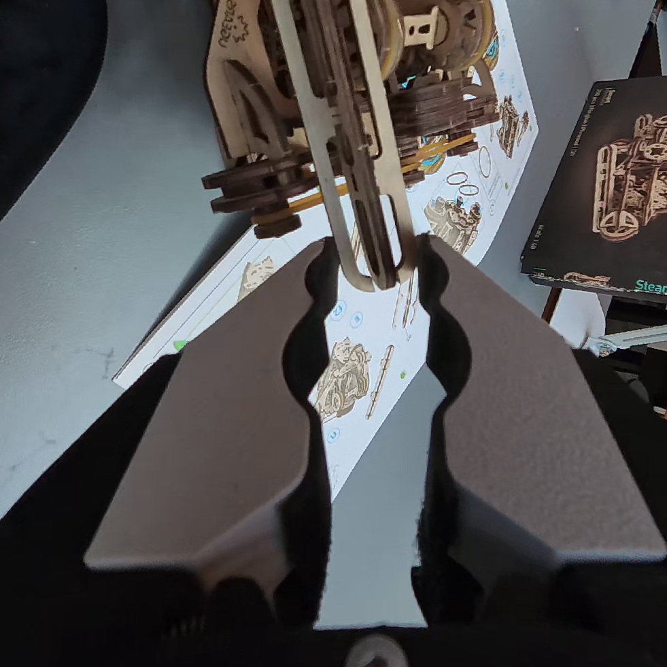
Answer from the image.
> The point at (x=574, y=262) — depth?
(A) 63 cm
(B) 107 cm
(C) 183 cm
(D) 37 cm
D
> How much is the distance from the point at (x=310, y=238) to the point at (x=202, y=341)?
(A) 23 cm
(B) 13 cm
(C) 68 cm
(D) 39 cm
B
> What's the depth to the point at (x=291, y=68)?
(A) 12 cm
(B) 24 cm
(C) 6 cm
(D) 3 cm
A
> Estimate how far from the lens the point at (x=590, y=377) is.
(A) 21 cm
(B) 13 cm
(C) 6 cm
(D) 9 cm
D
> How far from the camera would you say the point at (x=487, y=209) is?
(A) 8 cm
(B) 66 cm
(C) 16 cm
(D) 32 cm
D
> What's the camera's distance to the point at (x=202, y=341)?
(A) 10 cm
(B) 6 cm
A
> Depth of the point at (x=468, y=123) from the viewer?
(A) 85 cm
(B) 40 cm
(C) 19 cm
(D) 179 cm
C
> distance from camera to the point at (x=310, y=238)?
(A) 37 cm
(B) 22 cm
B
